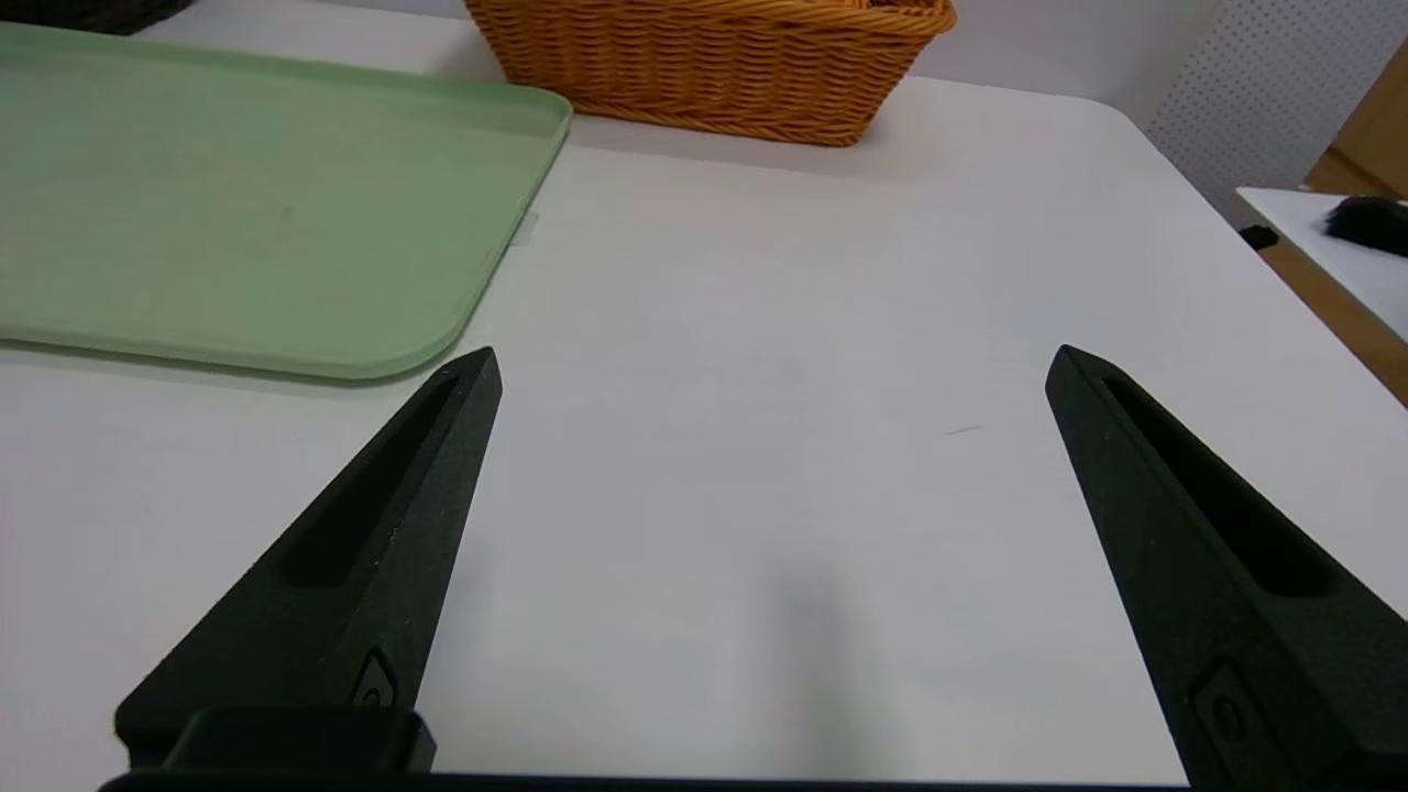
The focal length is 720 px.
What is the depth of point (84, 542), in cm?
19.3
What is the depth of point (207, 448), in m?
0.22
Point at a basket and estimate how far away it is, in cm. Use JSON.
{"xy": [779, 69], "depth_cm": 41.8}
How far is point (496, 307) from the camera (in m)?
0.29
